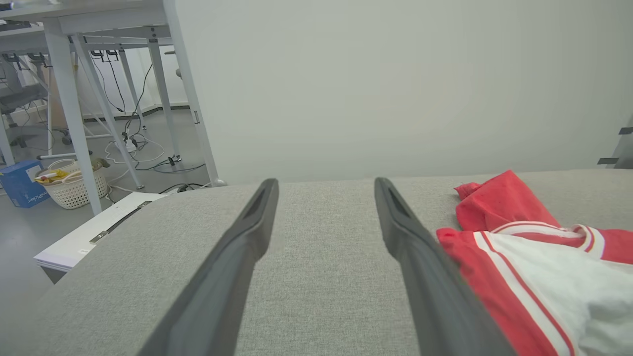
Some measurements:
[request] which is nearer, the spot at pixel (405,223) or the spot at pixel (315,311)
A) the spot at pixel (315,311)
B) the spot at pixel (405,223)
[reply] B
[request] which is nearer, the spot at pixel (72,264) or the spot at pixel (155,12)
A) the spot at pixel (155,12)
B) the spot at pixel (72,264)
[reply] B
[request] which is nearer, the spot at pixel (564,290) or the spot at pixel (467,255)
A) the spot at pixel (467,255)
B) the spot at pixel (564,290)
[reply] B
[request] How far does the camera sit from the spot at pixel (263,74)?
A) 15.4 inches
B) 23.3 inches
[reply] B
